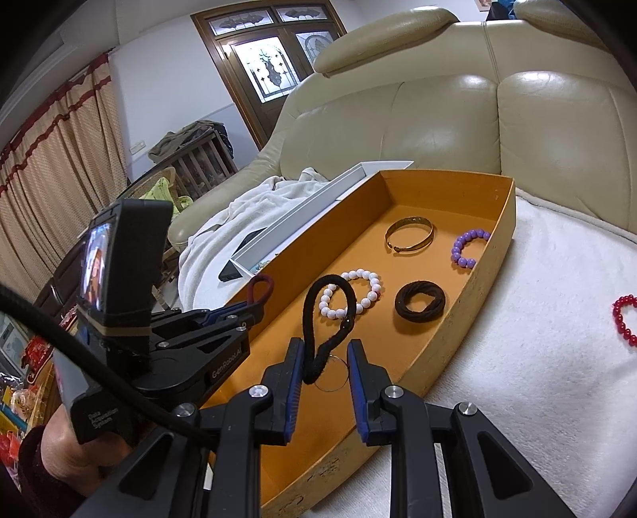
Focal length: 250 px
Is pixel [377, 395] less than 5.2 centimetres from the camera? no
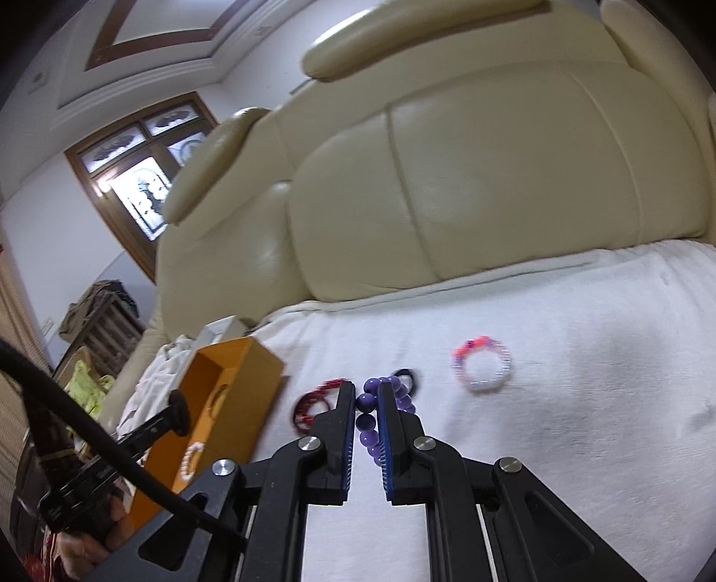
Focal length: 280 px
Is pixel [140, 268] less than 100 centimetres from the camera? no
